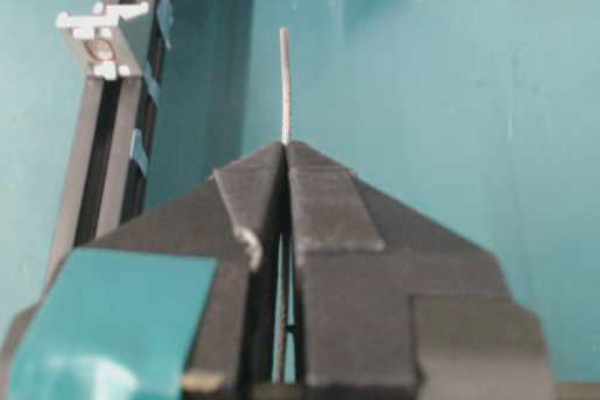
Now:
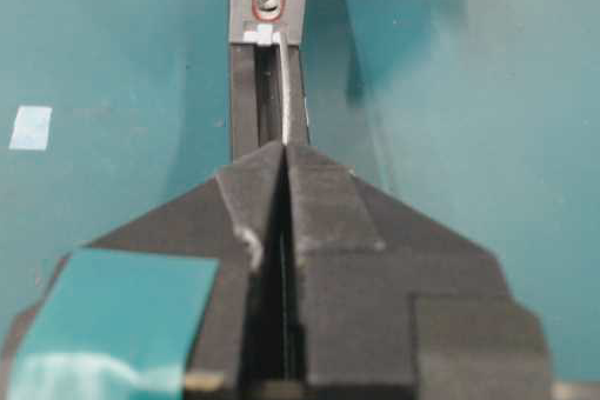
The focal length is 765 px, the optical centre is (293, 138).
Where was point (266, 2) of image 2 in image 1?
[103, 48]
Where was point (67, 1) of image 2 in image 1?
[9, 1]
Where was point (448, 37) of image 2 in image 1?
[339, 23]
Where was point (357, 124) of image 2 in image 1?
[230, 122]
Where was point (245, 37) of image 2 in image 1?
[96, 72]
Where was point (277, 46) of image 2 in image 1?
[124, 78]
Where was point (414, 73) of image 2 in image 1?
[295, 66]
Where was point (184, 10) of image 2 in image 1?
hidden
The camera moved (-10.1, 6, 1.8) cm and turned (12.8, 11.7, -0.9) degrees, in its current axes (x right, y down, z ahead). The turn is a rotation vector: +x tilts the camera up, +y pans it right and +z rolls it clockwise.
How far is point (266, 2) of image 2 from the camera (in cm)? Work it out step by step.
Match in image 1: (103, 48)
Lens distortion: small
With the camera's turn undone = (103, 48) rotated by (-12.8, -11.7, 0.9) degrees = (-74, 215)
Parallax in x = -74 - 266 = -340 px
Pixels from centre = -74 - 293 = -367 px
Depth = (focal length · move right - pixels from centre · move ahead) / parallax = (765 · (-10.1) - (-367) · 1.8) / (-340) = (-7726.5 - (-660.6)) / (-340) = -7065.9 / (-340) = 20.8 cm
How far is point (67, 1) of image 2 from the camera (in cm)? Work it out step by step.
Match in image 1: (9, 1)
Lens distortion: small
With the camera's turn undone = (9, 1) rotated by (-12.8, -11.7, 0.9) degrees = (-179, 163)
Parallax in x = -179 - 67 = -246 px
Pixels from centre = -179 - 293 = -472 px
Depth = (focal length · move right - pixels from centre · move ahead) / parallax = (765 · (-10.1) - (-472) · 1.8) / (-246) = (-7726.5 - (-849.6)) / (-246) = -6876.9 / (-246) = 28.0 cm
